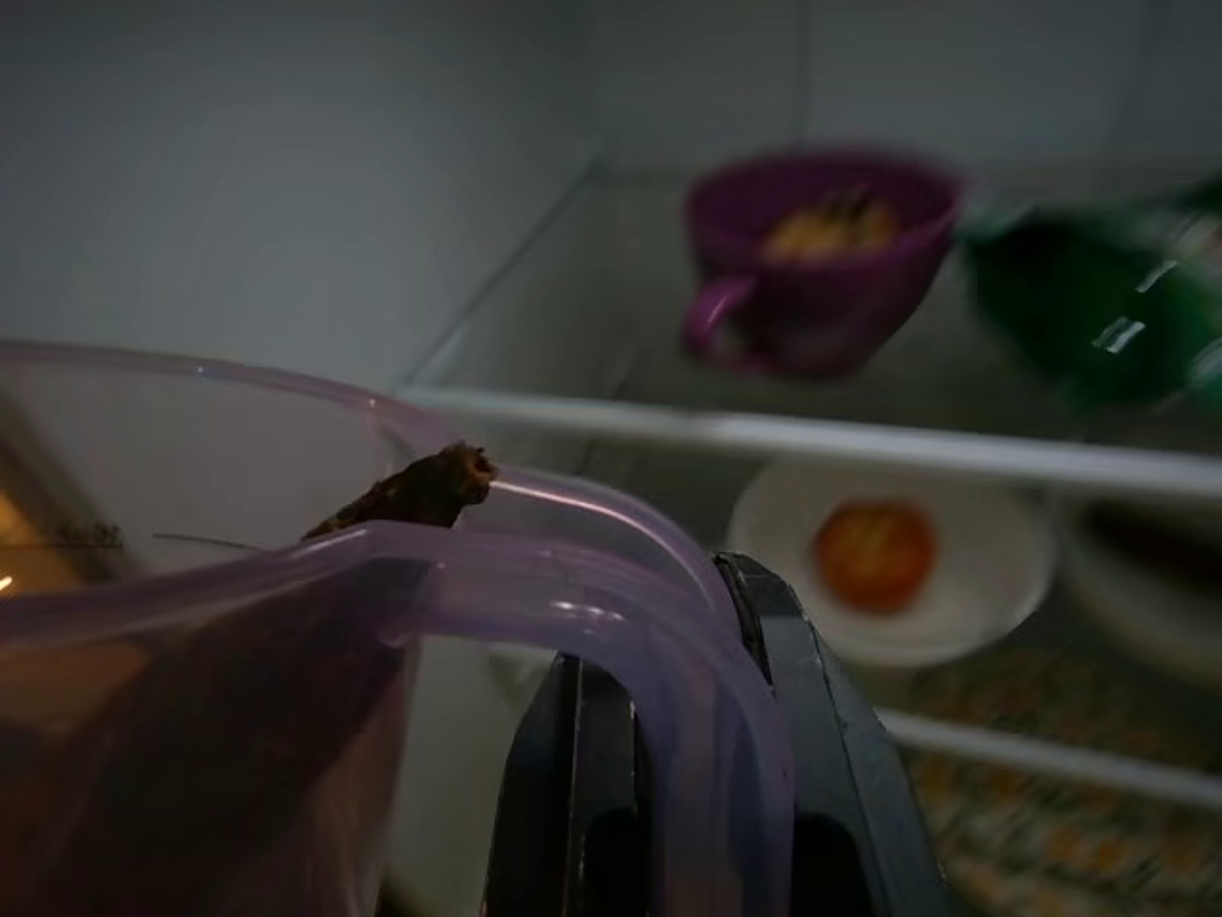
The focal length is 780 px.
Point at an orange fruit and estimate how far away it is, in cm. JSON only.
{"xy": [879, 553], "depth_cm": 38.9}
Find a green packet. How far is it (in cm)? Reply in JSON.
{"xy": [1108, 287], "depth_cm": 25.5}
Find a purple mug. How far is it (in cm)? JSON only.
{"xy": [821, 258], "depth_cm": 25.4}
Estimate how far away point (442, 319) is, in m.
0.37
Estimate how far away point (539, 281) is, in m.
0.45
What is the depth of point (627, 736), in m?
0.07
